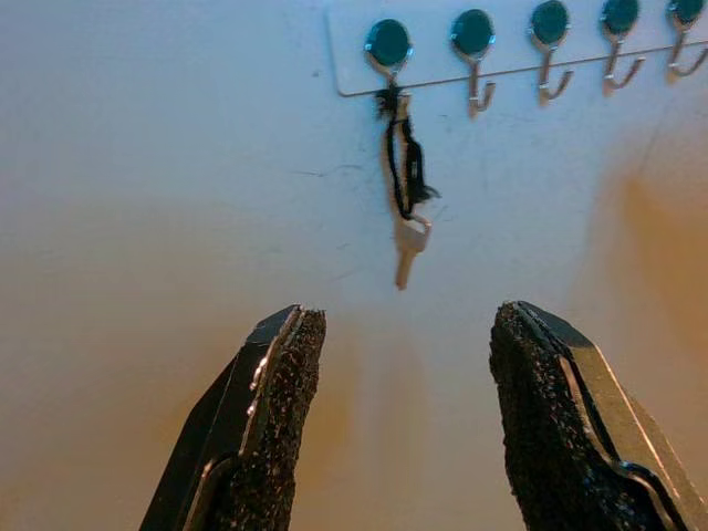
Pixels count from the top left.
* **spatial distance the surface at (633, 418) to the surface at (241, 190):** 176 mm
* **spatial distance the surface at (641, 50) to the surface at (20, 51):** 279 mm
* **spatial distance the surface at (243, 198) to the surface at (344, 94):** 65 mm
